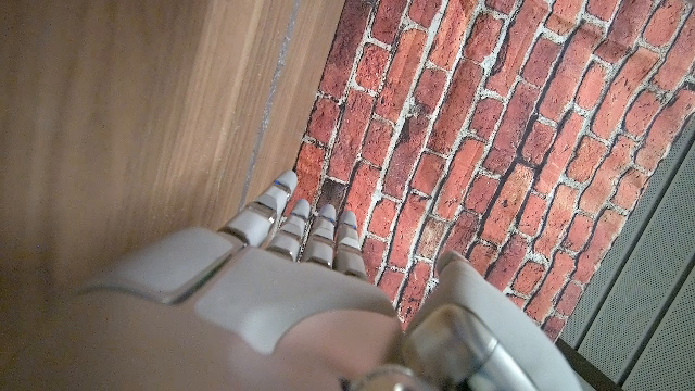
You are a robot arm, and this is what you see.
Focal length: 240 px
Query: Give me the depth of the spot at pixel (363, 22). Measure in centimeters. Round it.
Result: 51 cm.
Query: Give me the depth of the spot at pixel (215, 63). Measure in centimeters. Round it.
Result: 16 cm.
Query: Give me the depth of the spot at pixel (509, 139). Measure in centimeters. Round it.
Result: 56 cm.
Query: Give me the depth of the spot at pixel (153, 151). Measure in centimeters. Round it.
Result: 14 cm.
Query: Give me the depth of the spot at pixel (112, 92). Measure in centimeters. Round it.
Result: 10 cm.
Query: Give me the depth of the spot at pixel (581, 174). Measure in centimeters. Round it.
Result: 58 cm.
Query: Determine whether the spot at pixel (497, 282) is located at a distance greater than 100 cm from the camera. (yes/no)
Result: No.
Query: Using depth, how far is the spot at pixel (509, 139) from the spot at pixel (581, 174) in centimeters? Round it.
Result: 20 cm.
